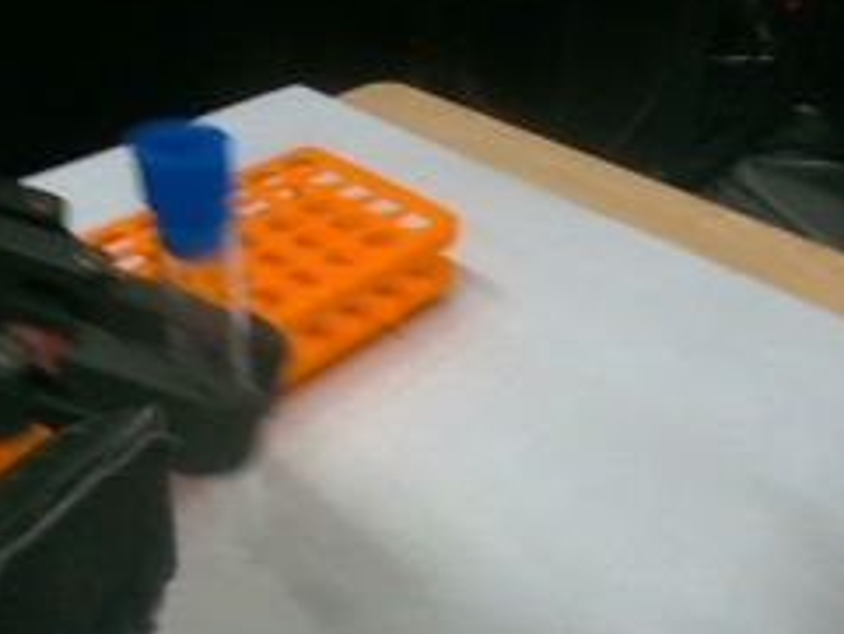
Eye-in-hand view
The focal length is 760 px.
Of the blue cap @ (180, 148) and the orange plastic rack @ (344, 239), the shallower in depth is the blue cap.
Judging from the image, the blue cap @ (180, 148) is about 2.2 centimeters long.
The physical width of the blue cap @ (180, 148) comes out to 1.3 centimeters.
